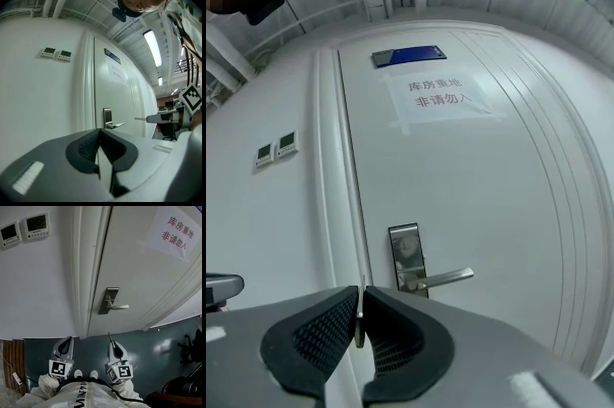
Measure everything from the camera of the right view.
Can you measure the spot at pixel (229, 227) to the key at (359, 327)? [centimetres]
66.5 cm

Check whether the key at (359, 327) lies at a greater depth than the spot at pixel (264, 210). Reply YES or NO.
NO

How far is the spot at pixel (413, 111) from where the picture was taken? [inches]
16.8 in

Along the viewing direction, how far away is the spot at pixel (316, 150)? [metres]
0.362 m

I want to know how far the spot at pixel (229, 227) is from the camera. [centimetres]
31.7 cm

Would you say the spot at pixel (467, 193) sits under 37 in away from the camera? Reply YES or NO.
YES

